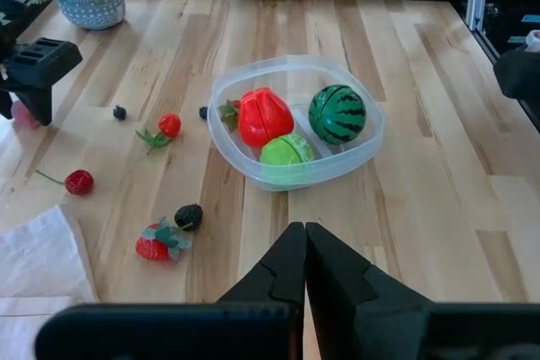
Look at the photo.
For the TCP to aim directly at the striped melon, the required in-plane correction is 1.7 inches to the right and 0.6 inches up.
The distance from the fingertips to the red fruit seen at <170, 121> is 11.9 inches.
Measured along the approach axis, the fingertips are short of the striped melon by 9.0 inches.
